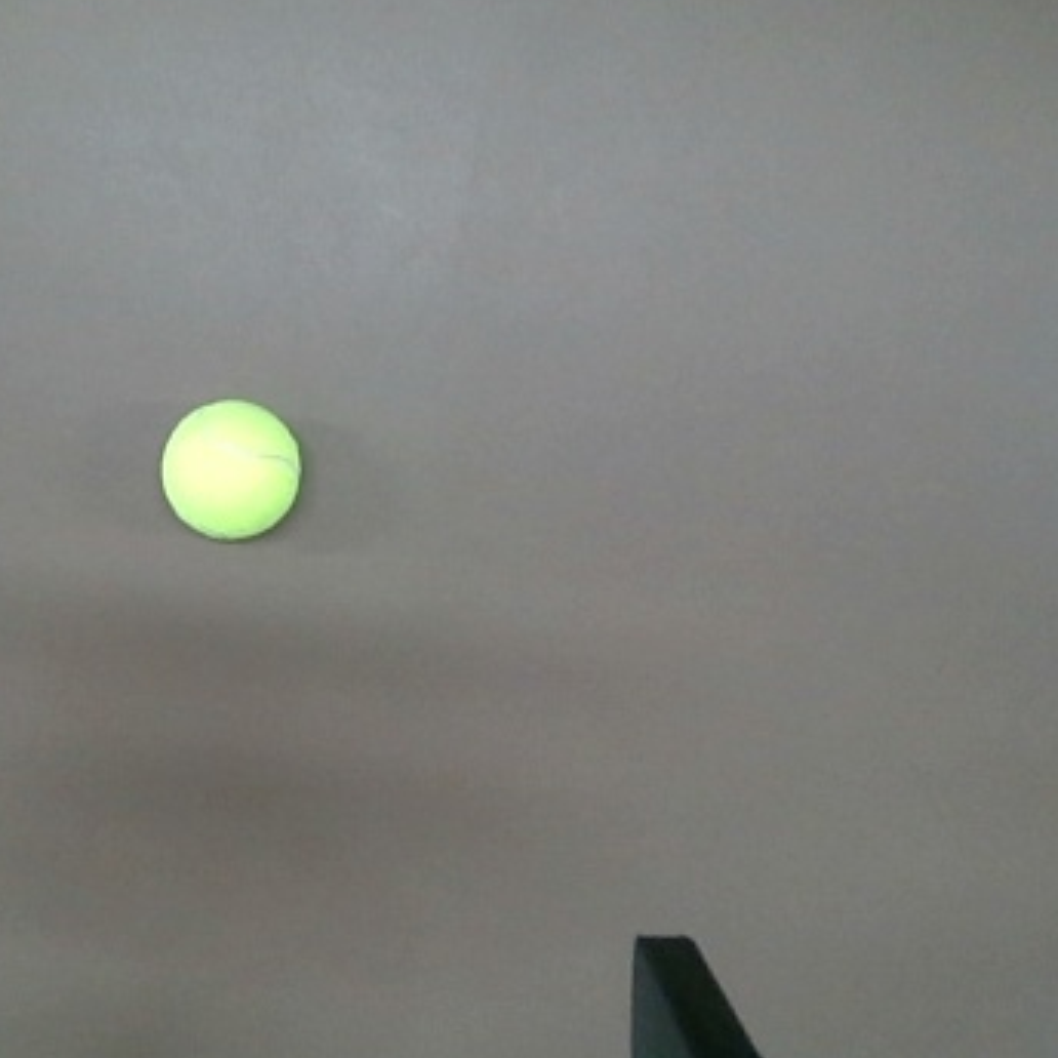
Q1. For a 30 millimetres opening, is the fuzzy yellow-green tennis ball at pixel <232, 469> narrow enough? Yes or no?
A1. No.

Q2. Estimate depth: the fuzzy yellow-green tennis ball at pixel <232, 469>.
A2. About 21.7 inches from the camera.

